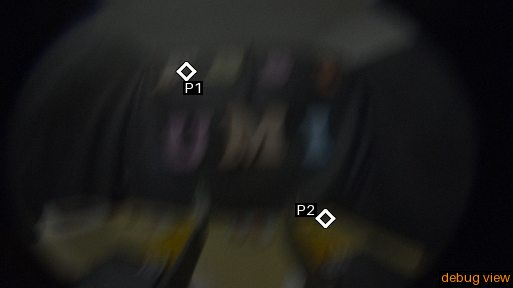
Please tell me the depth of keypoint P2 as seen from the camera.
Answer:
0.711 m
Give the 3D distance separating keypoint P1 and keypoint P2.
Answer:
1.431 m
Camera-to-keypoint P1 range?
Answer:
0.994 m
